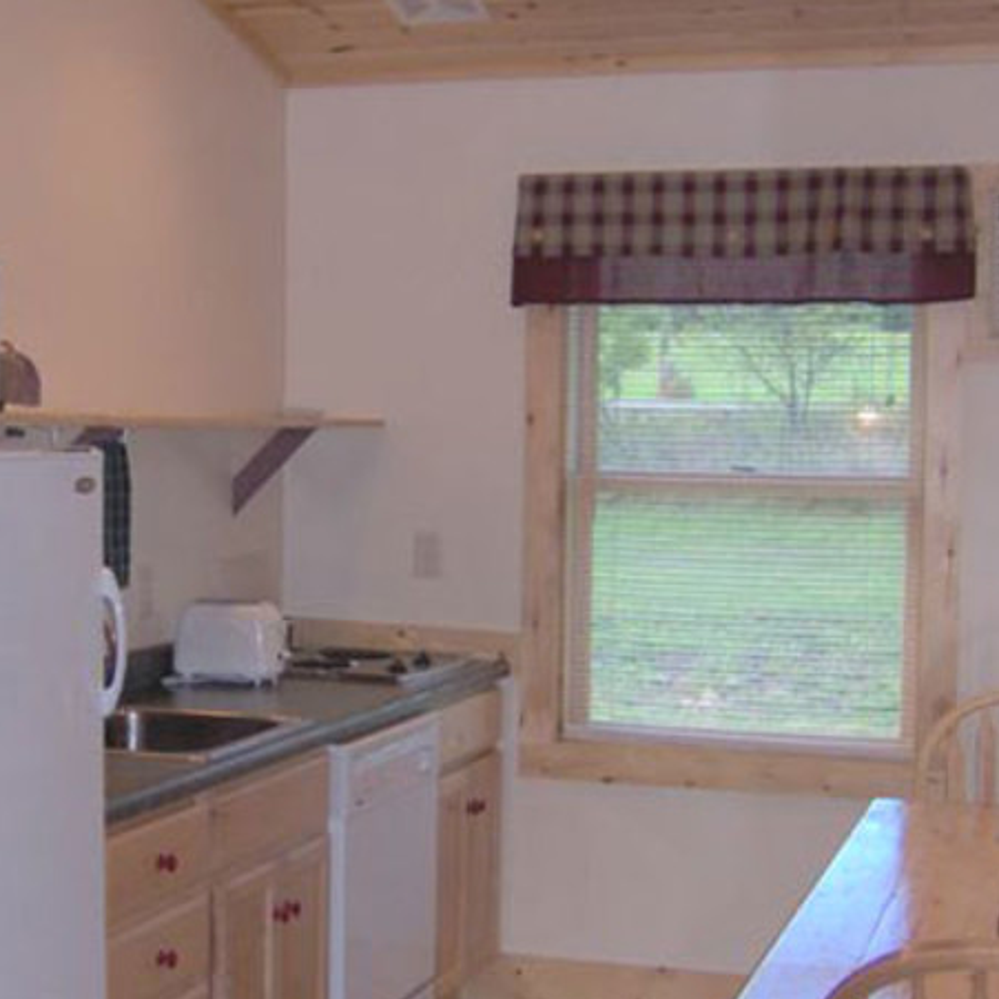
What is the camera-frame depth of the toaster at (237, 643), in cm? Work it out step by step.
Opposite edges: (173, 643), (288, 643)
Actual span across the view ≈ 27.4 cm
Span in pixels = 288 - 173 = 115 px
Focal length ≈ 1960 px
Depth = focal length * actual span / span in pixels = 1960 * 27.4 / 115 = 467.0 cm
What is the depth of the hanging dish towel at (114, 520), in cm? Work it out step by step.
Opposite edges: (117, 434), (120, 585)
Actual span across the view ≈ 33.9 cm
Span in pixels = sqrt((120 - 117)^2 + (585 - 434)^2) = 151 px
Depth = focal length * actual span / span in pixels = 1960 * 33.9 / 151 = 440.0 cm
